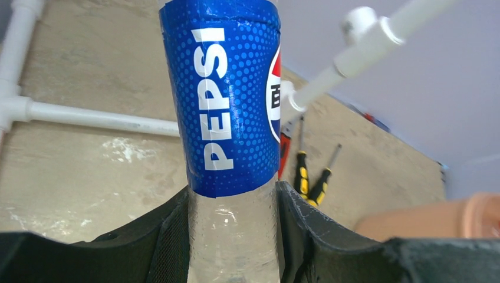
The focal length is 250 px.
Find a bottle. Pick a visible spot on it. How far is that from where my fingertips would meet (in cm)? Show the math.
Where the fingertips would meet: pixel (240, 185), depth ≈ 14.8 cm
Bottle: pixel (221, 32), depth ≈ 8.6 cm
Forward = object depth - fingertip depth = 8.6 - 14.8 = -6.2 cm
Right of the fingertips ≈ -0.3 cm
Down from the fingertips ≈ -6.2 cm
Straight-line distance = √(forward² + right² + down²) = √((-6.2)² + (-0.3)² + (-6.2)²) = 8.8 cm
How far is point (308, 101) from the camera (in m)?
0.352
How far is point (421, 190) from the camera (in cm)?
75.0
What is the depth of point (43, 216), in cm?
32.8
